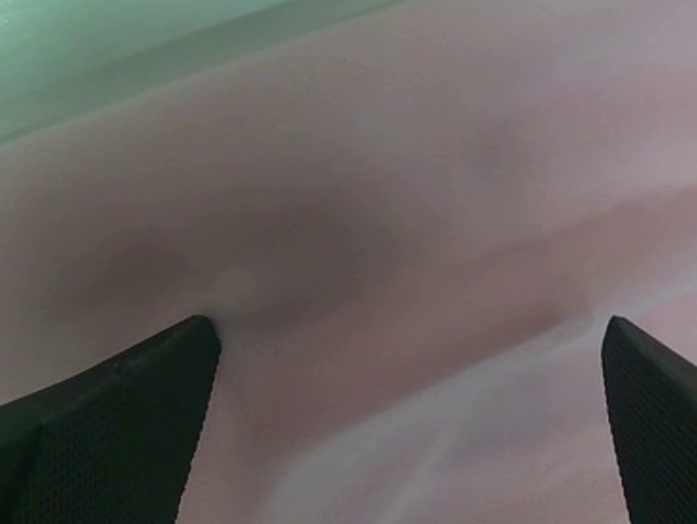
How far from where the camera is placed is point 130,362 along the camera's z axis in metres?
0.121

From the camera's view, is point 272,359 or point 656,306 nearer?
point 272,359

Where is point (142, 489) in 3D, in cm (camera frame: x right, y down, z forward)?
(-3.2, 3.5, 12.1)

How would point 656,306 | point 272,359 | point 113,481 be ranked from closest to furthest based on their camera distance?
1. point 113,481
2. point 272,359
3. point 656,306

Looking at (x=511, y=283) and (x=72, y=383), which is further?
(x=511, y=283)

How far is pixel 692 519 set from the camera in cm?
9.5

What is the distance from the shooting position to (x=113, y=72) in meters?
0.138

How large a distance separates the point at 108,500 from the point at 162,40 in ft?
0.261

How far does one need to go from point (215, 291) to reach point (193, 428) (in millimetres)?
27

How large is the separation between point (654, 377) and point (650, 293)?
78 millimetres

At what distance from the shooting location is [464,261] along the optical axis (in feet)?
0.546

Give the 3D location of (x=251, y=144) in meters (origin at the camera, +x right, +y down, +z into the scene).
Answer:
(-0.019, -0.023, 0.147)

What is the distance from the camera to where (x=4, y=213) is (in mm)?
140

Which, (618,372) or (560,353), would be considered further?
(560,353)

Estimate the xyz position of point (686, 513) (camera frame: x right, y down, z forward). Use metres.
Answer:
(0.046, 0.034, 0.097)

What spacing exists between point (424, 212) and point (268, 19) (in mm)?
51

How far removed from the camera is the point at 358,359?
0.166 meters

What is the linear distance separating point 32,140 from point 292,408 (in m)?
0.075

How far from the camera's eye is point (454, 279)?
0.167 m

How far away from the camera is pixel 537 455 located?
0.188 meters

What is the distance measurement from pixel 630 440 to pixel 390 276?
61mm

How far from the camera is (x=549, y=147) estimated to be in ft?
0.538

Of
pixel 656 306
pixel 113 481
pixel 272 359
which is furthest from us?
pixel 656 306
